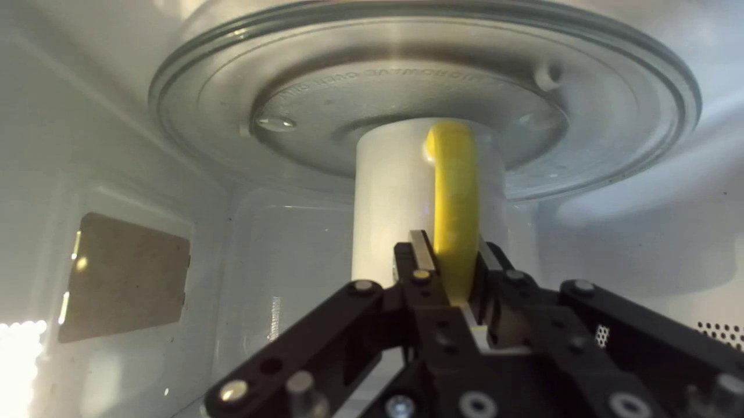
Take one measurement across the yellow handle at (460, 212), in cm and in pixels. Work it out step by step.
Real span ~ 1.6 cm
Edge pixels: (434, 215), (479, 211)
Span in pixels = sqrt((479 - 434)**2 + (215 - 211)**2) = 45 px
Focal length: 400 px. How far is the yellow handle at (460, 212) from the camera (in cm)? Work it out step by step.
Distance = focal length * real span / span in pixels = 400 * 1.6 / 45 = 14.2 cm
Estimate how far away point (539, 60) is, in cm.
14.8
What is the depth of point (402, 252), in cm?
14.6
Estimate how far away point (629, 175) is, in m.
0.235
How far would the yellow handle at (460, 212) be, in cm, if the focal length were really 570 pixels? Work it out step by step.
Distance = focal length * real span / span in pixels = 570 * 1.6 / 45 = 20.3 cm
